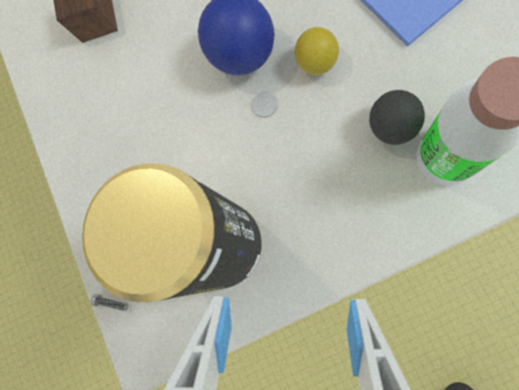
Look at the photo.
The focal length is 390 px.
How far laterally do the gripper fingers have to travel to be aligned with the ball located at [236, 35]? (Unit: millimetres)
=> 38 millimetres to the left
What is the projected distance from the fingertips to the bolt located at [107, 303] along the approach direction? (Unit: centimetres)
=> 11.1 centimetres
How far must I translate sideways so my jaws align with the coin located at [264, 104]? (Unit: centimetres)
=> 2.2 centimetres to the left
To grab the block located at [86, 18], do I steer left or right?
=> Left
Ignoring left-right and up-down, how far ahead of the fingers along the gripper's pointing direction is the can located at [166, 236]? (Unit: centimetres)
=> 4.3 centimetres
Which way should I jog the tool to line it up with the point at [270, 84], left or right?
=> Left
